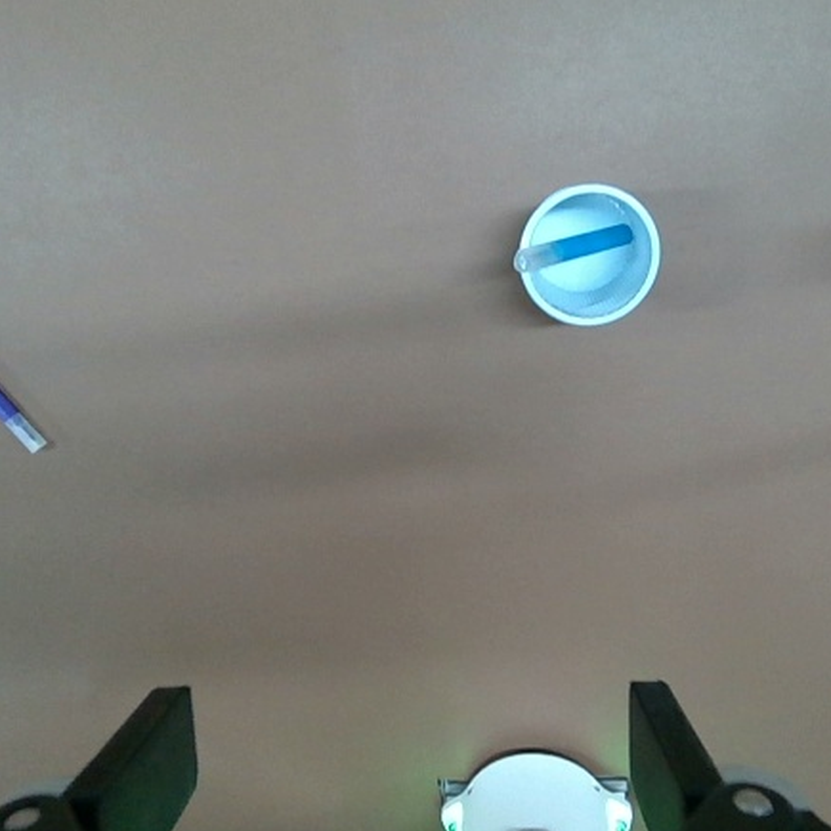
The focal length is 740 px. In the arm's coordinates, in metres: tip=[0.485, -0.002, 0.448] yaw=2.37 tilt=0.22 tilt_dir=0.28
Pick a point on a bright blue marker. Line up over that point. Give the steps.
Bright blue marker: pixel (585, 243)
Spot straight below the gripper: (503, 330)
Error right in the image ≈ 0.059 m
Error up in the image ≈ 0.070 m
Image right, in the arm's axes = (cos(yaw), sin(yaw)) = (cos(2.37), sin(2.37)) = (-0.717, 0.697)
Image up, in the arm's axes = (-sin(yaw), cos(yaw)) = (-0.697, -0.717)
Move = error right · image right + error up · image up = 0.059 · (-0.717, 0.697) + 0.070 · (-0.697, -0.717) = (-0.091, -0.009) m
Goal = tip + move = (0.485, -0.002) + (-0.091, -0.009) = (0.394, -0.011) m
Length of the move = √((-0.091)² + (-0.009)²) = 0.091 m
Already lined up (within 0.02 m)? 0.091 ≥ 0.02, so no
